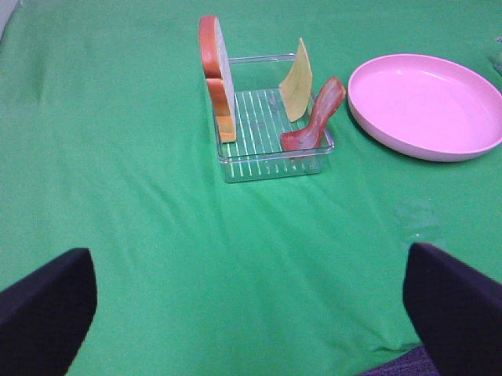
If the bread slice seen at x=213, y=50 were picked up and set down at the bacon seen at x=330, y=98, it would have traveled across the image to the right.
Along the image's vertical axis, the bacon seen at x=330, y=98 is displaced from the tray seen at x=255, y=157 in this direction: up.
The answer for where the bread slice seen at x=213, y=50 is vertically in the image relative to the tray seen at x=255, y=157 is up.
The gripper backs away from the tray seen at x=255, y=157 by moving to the left.
